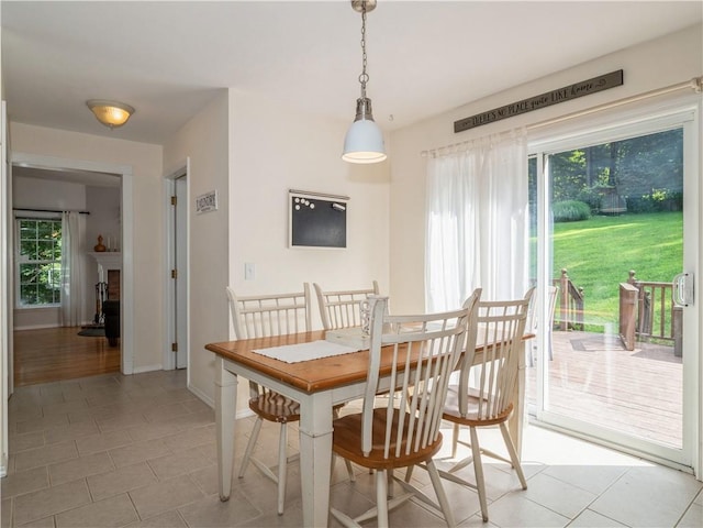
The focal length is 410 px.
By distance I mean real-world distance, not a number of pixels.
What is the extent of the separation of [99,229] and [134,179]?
390 cm

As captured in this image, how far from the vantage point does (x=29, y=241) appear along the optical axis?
22.7 ft

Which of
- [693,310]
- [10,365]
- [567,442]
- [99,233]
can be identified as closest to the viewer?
[693,310]

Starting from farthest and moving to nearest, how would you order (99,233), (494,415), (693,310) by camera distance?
(99,233) > (693,310) > (494,415)

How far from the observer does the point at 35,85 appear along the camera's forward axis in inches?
116

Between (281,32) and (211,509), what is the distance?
2480 millimetres

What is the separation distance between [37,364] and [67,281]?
3.06 meters

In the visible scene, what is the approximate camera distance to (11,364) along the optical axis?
11.0 ft

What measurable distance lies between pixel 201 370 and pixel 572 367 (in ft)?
9.63

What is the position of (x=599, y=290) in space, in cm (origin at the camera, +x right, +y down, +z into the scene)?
(167, 18, 276)

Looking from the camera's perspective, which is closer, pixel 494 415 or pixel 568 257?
pixel 494 415

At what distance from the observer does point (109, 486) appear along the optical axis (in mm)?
2135

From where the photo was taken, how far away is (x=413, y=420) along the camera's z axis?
57.9 inches

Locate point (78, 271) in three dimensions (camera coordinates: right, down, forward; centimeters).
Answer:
(-482, 13, 725)

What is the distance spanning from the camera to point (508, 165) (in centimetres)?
298

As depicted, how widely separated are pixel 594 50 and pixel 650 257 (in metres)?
1.30

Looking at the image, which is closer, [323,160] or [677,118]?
[677,118]

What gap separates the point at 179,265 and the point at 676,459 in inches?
174

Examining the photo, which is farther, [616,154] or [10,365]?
[10,365]

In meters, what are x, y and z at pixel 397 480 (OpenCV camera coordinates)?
(0.20, 0.96, 1.82)

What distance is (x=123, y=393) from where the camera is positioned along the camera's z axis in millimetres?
3664

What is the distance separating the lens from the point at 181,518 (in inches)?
73.7

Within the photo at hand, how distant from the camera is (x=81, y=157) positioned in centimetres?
407
